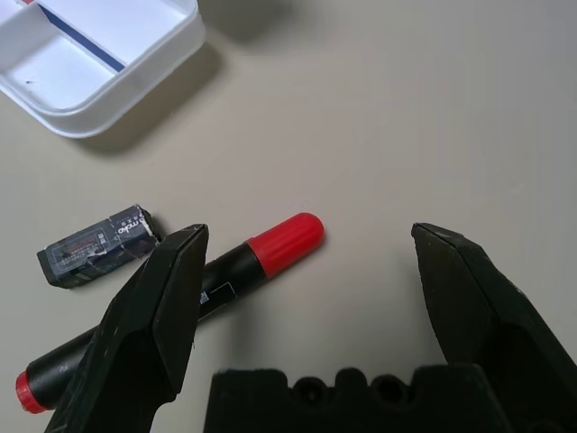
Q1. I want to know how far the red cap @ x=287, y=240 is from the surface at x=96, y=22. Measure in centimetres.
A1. Estimated: 15.7 cm.

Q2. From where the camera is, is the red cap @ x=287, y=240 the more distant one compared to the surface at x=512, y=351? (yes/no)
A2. yes

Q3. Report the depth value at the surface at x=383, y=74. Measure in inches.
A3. The camera is 7.9 in from the surface at x=383, y=74.

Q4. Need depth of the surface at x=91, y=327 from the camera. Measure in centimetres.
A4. Somewhere near 14.4 cm.

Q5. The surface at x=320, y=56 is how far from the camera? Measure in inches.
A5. Maybe 7.9 in.

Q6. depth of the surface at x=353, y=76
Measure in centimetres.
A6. That's 19.9 cm.

